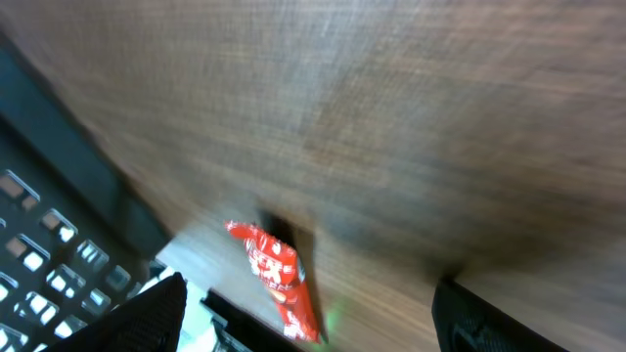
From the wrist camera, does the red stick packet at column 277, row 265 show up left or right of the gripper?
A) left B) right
A)
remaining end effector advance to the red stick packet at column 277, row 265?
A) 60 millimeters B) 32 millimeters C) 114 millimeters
B)
